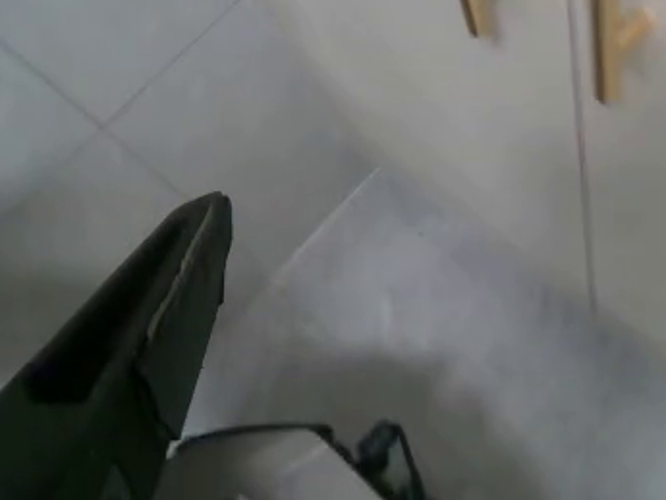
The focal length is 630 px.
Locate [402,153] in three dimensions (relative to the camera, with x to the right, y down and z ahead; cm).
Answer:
(7.4, -10.0, 65.1)

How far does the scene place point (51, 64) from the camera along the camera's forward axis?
591 millimetres

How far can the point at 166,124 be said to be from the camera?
2.263 ft

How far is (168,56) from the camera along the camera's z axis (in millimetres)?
644

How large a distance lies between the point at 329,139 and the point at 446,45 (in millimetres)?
458

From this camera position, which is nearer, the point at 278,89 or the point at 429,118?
the point at 429,118

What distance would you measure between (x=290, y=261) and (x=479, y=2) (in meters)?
0.69

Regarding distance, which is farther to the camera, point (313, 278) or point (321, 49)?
point (313, 278)

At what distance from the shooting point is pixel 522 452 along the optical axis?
2.463ft

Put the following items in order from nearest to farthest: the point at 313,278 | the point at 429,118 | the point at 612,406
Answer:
the point at 429,118 < the point at 612,406 < the point at 313,278

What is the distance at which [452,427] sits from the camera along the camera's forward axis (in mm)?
806

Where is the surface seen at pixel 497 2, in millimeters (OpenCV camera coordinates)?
(80, -121, 297)

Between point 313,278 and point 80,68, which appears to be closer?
point 80,68

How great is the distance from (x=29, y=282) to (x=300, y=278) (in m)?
0.38

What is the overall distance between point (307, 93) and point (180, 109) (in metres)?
0.15

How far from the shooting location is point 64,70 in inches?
23.58

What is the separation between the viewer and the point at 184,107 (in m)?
0.69

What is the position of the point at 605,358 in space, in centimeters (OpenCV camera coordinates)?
(33.6, 13.4, 74.5)

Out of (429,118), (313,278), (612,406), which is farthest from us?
(313,278)

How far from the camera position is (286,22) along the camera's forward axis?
621 millimetres

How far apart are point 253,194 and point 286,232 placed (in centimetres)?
9.8

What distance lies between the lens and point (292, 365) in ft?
3.16

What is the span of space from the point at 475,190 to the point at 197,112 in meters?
0.32
